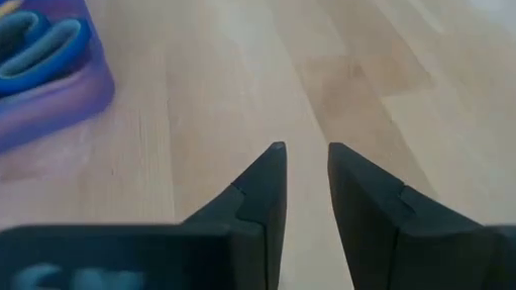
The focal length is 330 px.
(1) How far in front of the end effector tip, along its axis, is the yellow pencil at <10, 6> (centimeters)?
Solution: Something like 15.4cm.
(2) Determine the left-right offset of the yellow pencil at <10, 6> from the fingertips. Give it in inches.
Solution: Best guess: 8.1in to the left.
